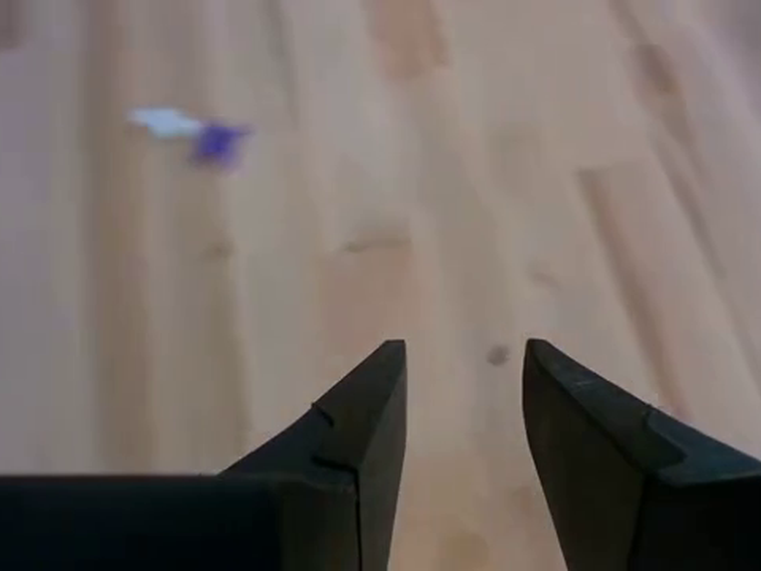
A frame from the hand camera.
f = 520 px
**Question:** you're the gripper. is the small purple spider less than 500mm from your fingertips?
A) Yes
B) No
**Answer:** A

